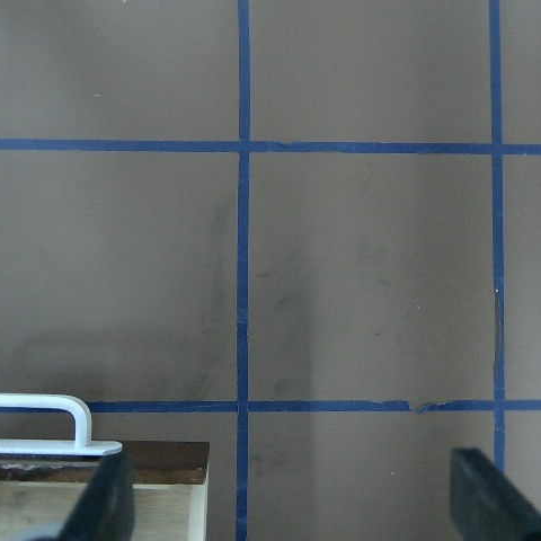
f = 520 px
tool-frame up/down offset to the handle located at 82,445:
6.6 centimetres down.
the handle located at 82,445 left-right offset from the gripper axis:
11.7 centimetres to the left.
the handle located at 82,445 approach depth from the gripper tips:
16.1 centimetres.
